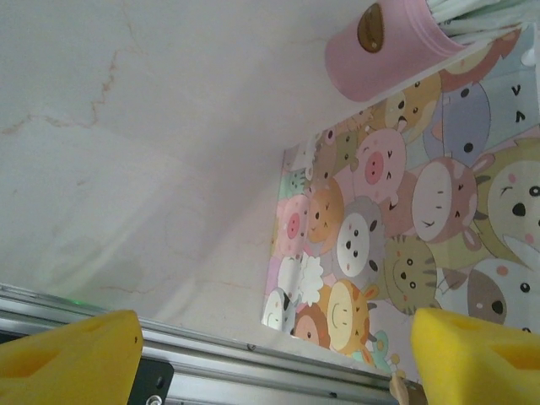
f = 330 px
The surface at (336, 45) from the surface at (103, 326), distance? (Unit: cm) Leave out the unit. 45.7
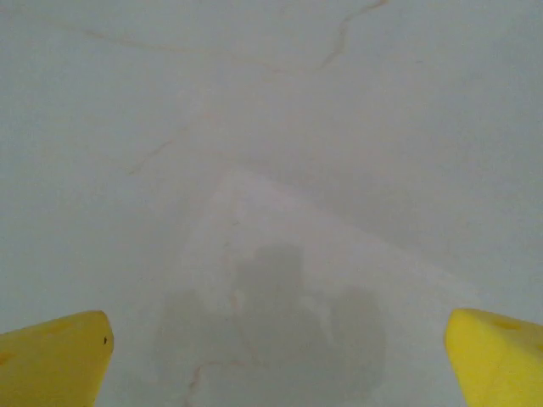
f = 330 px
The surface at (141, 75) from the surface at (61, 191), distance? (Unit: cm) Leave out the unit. 7.0
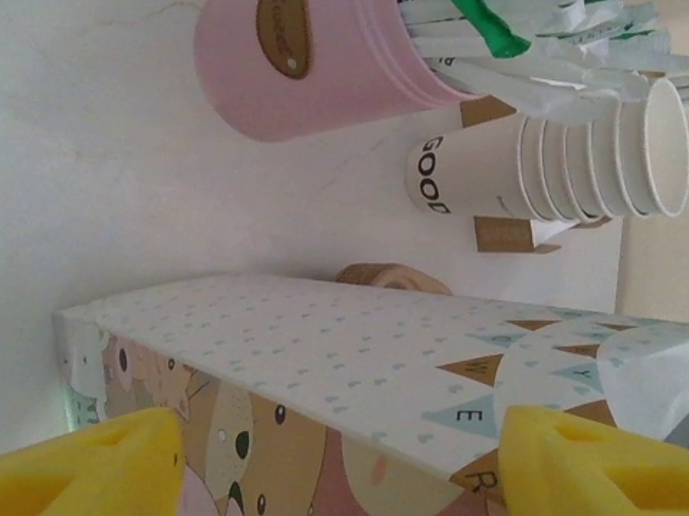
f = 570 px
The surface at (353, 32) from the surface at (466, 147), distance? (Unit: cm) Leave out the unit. 20.3
